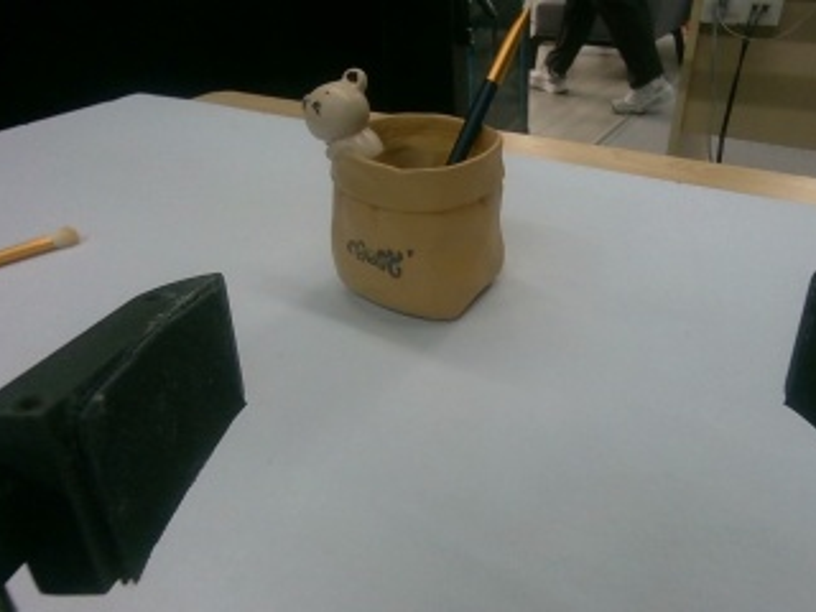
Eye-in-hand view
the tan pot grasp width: 3.0 in
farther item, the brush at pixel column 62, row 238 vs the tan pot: the brush
